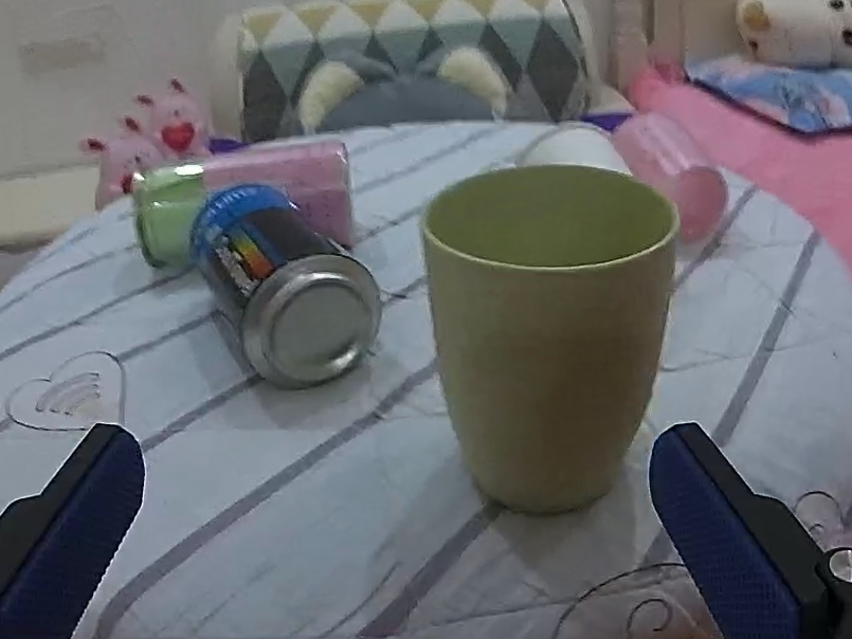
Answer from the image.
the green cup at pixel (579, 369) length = 0.116 m.
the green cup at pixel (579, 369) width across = 0.066 m.
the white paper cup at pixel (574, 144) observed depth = 0.346 m.
